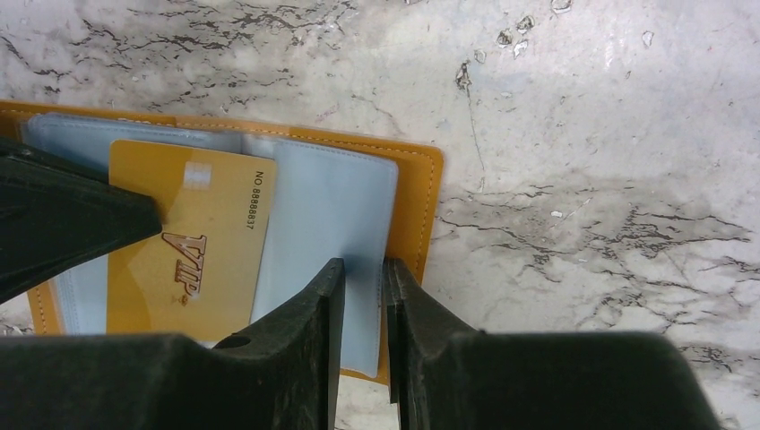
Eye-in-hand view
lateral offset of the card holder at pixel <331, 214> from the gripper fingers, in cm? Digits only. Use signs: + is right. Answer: -1.3
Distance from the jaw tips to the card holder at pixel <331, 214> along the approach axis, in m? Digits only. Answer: 0.015
